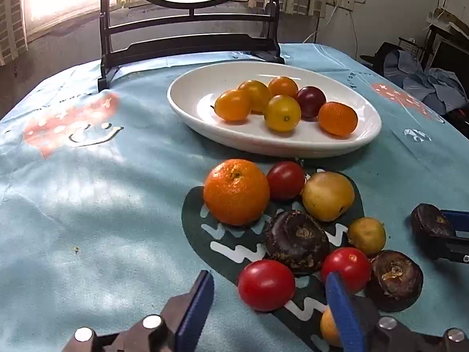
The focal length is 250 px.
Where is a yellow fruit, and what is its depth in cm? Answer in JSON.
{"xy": [328, 196], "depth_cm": 16.8}
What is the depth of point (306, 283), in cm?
15.0
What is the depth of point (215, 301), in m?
0.135
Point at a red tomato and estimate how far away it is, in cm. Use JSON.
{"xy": [266, 285], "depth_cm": 12.4}
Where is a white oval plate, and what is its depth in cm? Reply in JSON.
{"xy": [197, 106], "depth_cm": 26.9}
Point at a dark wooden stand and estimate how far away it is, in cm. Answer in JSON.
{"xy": [189, 41], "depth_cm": 38.5}
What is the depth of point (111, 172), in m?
0.186
